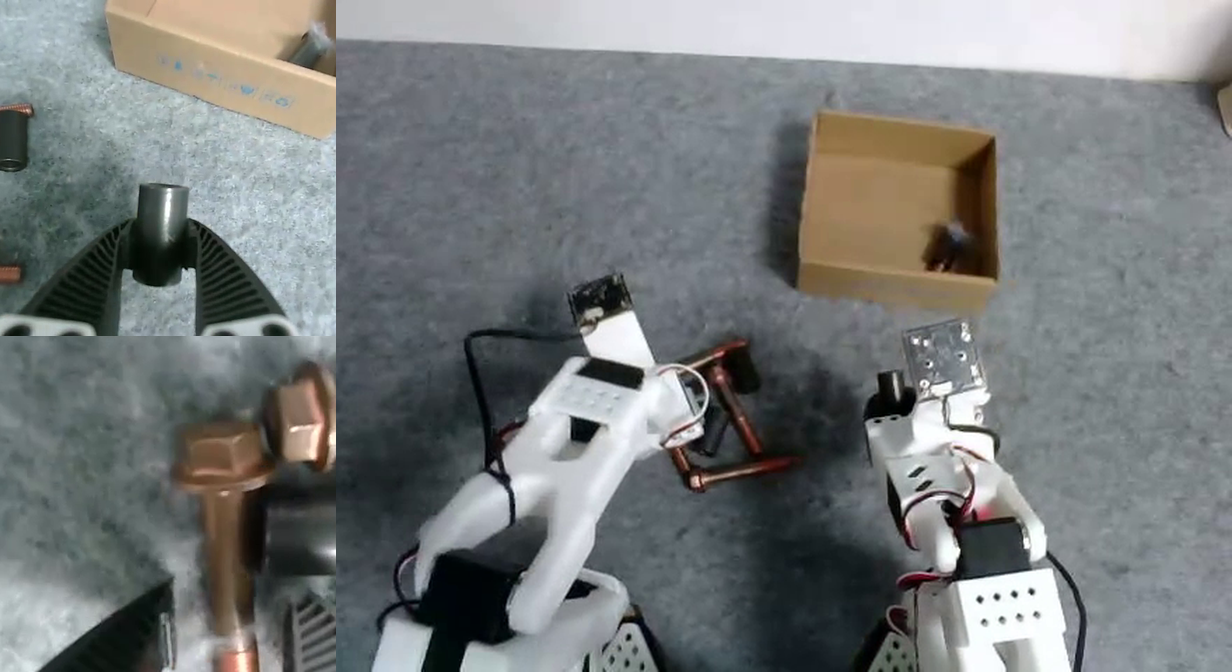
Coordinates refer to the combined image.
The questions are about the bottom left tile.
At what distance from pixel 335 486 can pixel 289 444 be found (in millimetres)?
19

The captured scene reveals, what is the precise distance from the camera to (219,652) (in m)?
0.118

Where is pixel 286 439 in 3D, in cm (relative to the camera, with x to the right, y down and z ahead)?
(2.1, -1.2, 9.5)

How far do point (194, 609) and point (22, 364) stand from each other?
63mm

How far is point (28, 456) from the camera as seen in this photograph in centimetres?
11.1

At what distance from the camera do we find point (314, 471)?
0.110 m

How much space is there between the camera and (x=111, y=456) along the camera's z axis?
111 millimetres

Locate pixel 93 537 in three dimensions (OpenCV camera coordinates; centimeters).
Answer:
(-1.6, 0.7, 11.6)

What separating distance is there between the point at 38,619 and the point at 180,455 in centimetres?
5.0

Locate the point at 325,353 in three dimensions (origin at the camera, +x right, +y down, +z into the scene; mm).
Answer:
(31, -30, 105)

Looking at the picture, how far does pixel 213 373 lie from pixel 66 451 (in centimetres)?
3.4

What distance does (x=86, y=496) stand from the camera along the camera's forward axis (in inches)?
4.45

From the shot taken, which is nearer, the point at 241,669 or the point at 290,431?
the point at 290,431

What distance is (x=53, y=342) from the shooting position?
104 millimetres

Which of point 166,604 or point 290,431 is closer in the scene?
point 290,431

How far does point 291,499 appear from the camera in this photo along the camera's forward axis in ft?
0.334

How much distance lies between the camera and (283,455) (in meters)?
0.098

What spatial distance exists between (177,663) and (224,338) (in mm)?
74

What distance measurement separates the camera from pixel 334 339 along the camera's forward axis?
0.341ft
